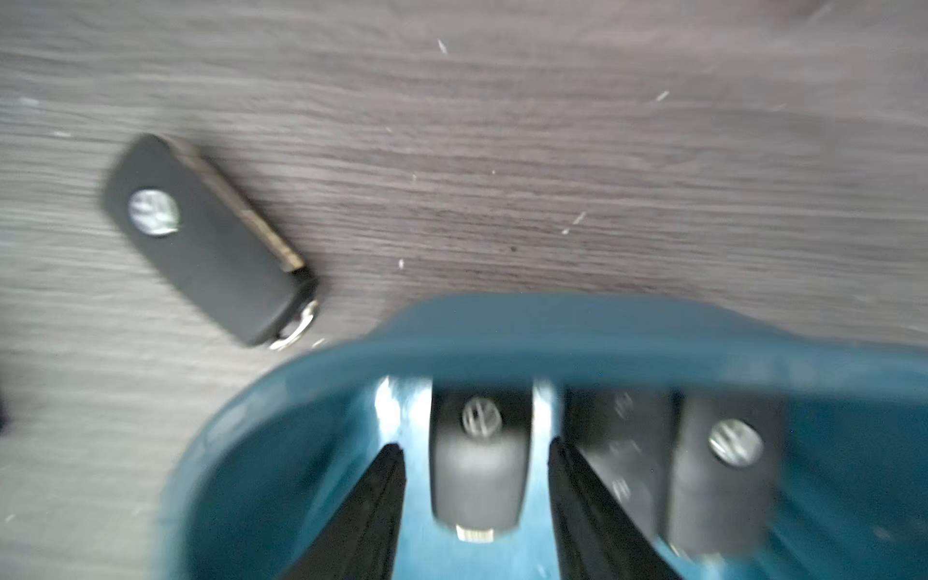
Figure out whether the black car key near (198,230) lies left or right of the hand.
left
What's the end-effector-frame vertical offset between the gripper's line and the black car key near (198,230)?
up by 2.2 inches
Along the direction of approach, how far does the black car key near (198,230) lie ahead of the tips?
1.2 inches
